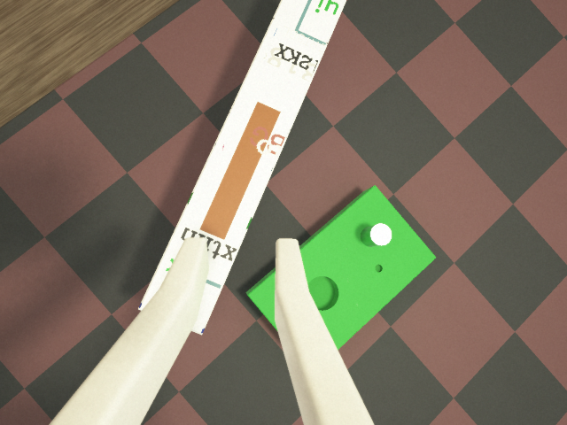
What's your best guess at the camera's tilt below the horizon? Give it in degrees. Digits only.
80
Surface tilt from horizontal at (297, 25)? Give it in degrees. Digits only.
0
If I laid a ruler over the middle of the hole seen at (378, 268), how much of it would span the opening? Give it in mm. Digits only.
4
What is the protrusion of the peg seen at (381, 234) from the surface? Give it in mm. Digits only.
17
